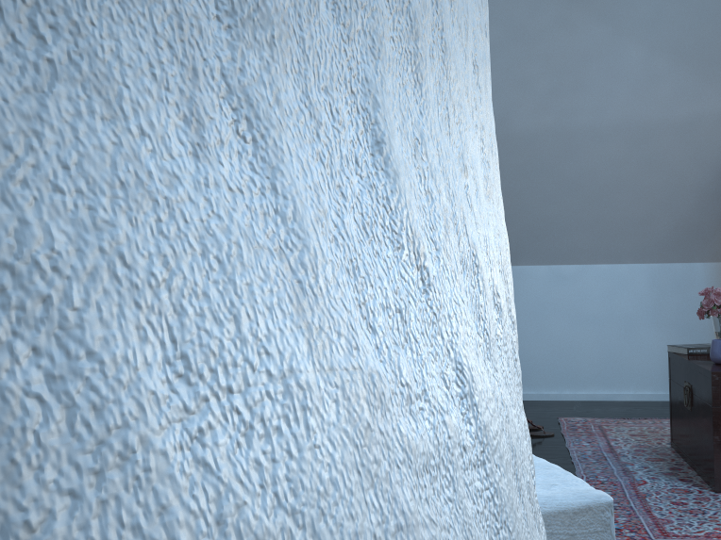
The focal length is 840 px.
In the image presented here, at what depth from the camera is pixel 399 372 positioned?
258 millimetres

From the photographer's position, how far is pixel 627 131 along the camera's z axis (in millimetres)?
5092

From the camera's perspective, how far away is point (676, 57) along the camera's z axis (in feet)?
15.5

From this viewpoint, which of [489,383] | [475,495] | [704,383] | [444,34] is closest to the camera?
[475,495]

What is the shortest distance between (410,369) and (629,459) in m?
4.02

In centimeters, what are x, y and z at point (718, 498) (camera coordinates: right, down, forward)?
(142, 90, 328)

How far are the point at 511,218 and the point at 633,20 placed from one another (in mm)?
1551

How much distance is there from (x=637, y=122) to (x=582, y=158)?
1.33 ft

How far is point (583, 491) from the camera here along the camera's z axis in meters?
0.97

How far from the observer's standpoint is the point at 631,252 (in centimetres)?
569

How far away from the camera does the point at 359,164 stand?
29 centimetres

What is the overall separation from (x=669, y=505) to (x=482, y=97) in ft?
10.1

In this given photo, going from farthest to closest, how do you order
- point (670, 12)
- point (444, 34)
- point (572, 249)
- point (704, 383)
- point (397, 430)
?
point (572, 249) → point (670, 12) → point (704, 383) → point (444, 34) → point (397, 430)

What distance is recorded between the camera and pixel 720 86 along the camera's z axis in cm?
482

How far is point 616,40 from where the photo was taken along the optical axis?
15.5ft

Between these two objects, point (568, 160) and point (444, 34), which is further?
point (568, 160)

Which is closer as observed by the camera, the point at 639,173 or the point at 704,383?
the point at 704,383

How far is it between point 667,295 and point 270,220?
5914 mm

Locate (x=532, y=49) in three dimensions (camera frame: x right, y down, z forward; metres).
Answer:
(1.01, -1.29, 4.82)

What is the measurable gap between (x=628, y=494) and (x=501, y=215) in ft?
10.0

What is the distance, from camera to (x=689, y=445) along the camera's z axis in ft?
12.5

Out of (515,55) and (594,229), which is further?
(594,229)

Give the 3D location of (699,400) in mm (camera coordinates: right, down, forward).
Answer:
(1473, 570, 3590)
